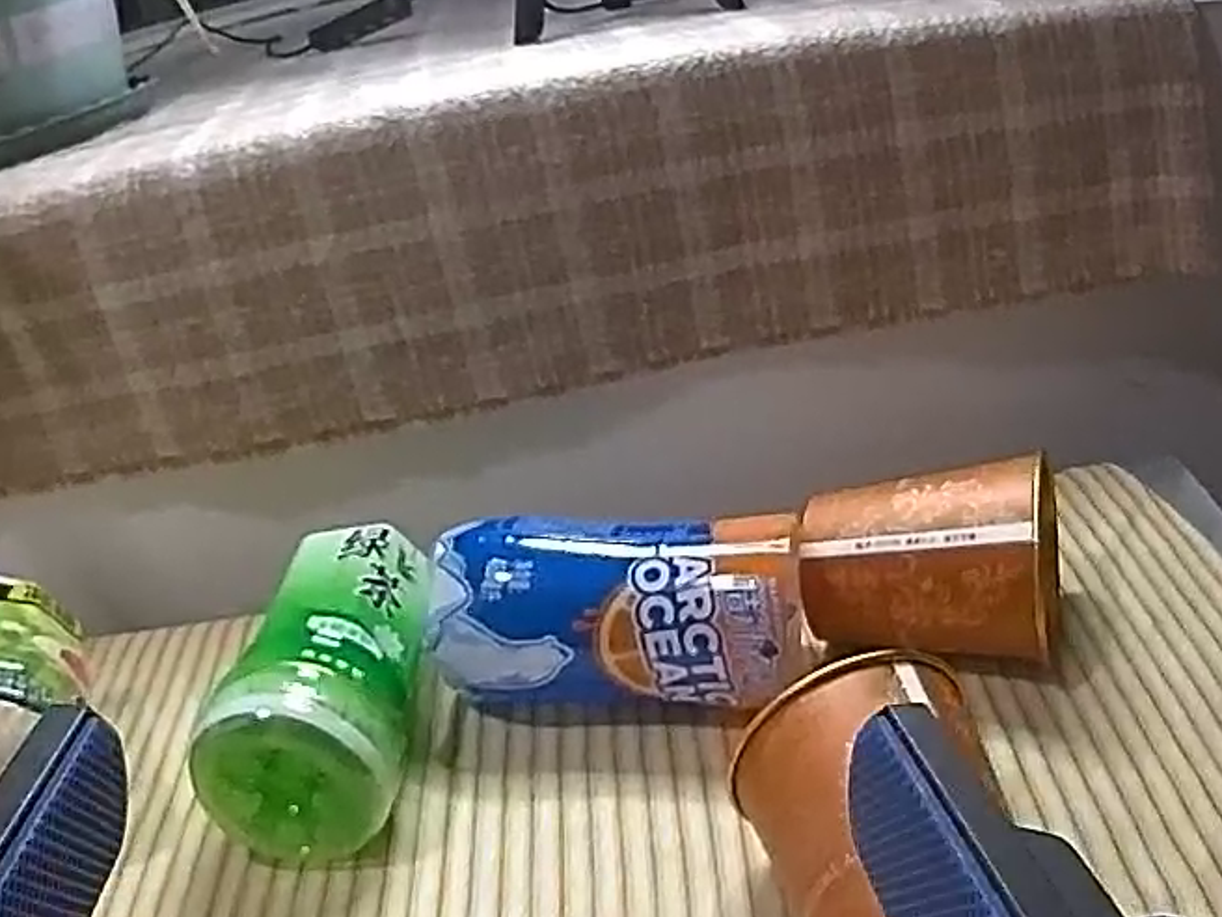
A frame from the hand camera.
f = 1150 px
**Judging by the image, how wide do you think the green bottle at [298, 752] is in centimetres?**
5.3 centimetres

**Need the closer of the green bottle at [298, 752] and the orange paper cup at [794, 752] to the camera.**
the orange paper cup

